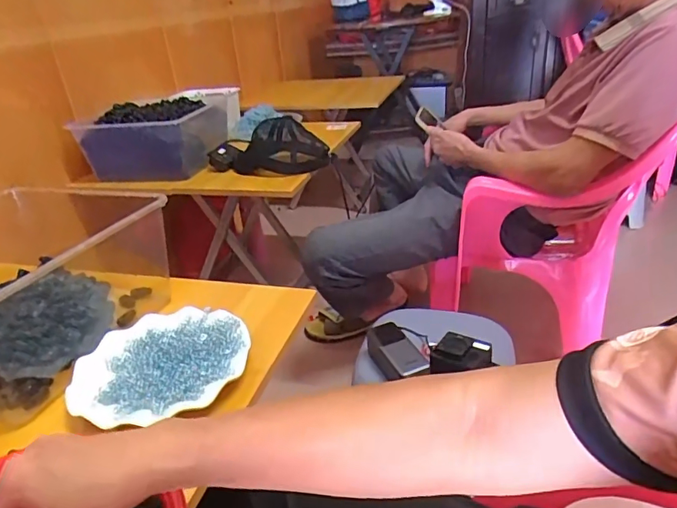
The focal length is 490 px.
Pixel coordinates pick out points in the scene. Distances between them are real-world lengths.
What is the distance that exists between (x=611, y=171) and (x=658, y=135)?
0.301 ft

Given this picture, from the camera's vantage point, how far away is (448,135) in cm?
113.5

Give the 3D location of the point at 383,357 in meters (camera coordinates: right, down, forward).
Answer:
(0.073, 0.168, 0.794)

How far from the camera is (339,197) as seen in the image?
245.7cm

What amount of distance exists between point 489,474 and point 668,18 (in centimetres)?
88.0

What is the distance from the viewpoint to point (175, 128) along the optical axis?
41.90 inches

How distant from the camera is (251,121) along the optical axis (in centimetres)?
144.0

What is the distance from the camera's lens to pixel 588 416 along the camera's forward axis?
0.27m

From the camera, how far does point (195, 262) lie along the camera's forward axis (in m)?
1.53

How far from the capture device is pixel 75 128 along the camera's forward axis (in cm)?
111.0

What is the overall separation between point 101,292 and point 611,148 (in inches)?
34.10

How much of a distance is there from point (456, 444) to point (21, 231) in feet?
3.61

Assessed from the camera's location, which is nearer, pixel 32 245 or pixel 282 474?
pixel 282 474

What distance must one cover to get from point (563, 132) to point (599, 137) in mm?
171

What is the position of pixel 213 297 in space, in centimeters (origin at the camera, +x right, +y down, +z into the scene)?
(-17.3, 6.0, 67.6)

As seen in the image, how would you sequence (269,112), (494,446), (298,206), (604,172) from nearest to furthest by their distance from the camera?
(494,446)
(604,172)
(269,112)
(298,206)

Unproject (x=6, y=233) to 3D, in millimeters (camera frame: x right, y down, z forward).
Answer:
(-729, -45, 1074)

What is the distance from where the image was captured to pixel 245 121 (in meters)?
1.46

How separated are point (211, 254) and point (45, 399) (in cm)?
101.3

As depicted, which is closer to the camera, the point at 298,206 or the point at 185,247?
the point at 185,247

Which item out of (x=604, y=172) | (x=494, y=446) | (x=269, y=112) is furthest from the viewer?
(x=269, y=112)

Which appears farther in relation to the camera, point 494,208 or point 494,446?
point 494,208

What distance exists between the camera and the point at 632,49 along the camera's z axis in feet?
2.83
